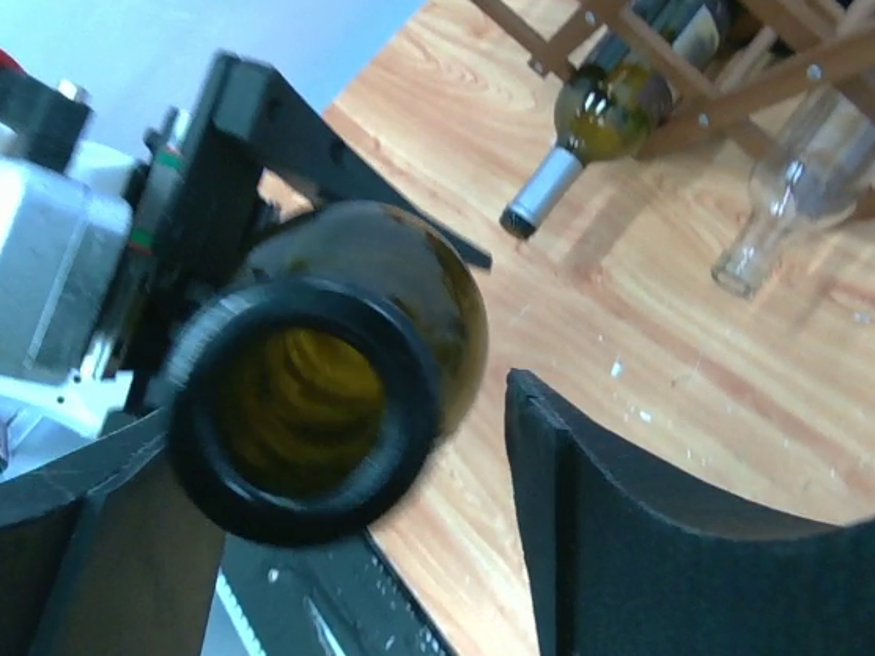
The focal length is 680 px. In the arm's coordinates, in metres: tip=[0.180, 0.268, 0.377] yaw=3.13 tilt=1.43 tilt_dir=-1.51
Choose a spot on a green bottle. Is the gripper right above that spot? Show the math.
Green bottle: pixel (598, 109)
Spot straight below the gripper: (647, 599)
Offset right in the picture ≈ 0.038 m (as if seen from straight overhead; perspective puts the point's pixel left of the landing spot)
Offset up in the picture ≈ 0.310 m
Picture right, in the arm's axes = (cos(yaw), sin(yaw)) = (cos(3.13), sin(3.13)) = (-1.000, 0.012)
Picture up, in the arm's axes = (-sin(yaw), cos(yaw)) = (-0.012, -1.000)
Move = offset right × picture right + offset up × picture up = 0.038 × (-1.000, 0.012) + 0.310 × (-0.012, -1.000) = (-0.042, -0.310) m
Goal = tip + move = (0.180, 0.268) + (-0.042, -0.310) = (0.138, -0.042) m
Length of the move = √((-0.042)² + (-0.310)²) = 0.313 m
Lined up (within 0.02 m)? 0.313 ≥ 0.02, so no
